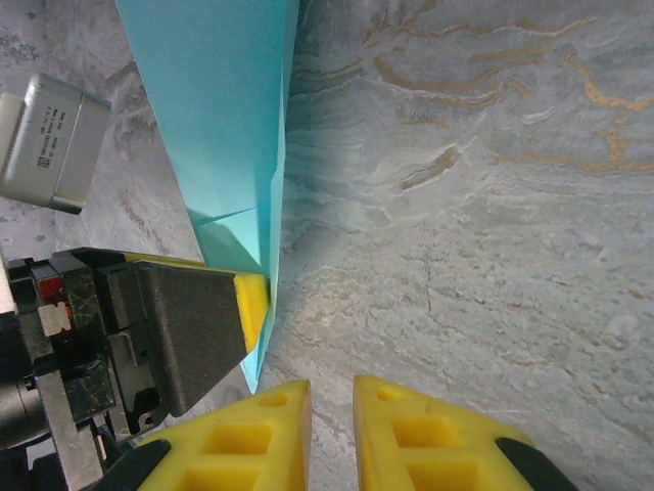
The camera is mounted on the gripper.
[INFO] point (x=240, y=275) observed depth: 16.5cm
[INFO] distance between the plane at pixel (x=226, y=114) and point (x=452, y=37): 9.4cm
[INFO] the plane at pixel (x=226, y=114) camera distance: 16.9cm
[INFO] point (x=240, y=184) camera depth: 17.7cm
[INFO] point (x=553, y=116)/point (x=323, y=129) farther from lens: Point (x=323, y=129)
